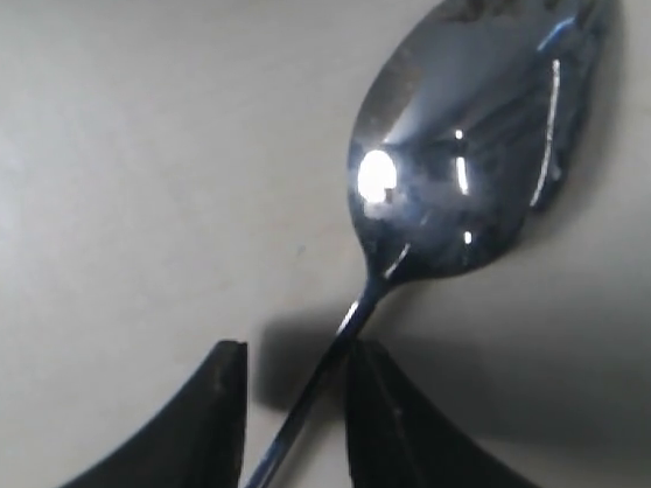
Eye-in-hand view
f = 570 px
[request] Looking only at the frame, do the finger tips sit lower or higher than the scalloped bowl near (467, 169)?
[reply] In the frame, the finger tips appear lower than the scalloped bowl near (467, 169).
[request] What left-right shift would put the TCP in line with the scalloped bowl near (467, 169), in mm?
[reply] Approximately 31 millimeters right.
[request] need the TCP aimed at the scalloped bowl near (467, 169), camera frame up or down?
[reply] In the picture, up.
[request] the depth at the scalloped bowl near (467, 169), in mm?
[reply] Approximately 107 millimeters.
